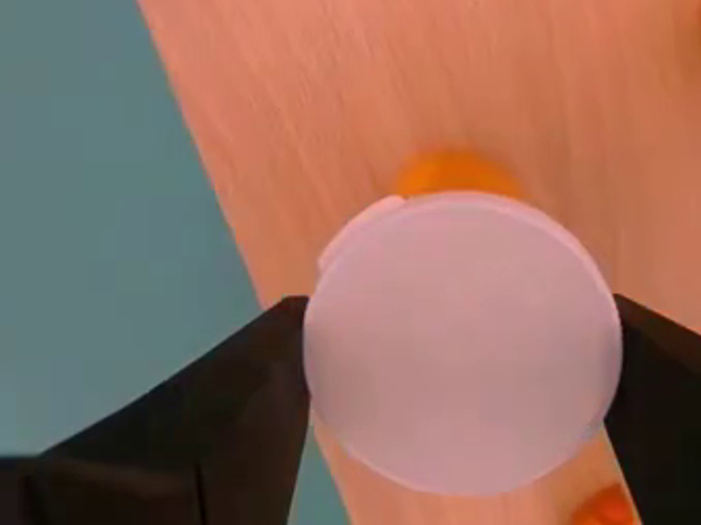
Ignore everything else; how wide is the white cap near [460, 309]? Tell me briefly.
1.7 inches wide.
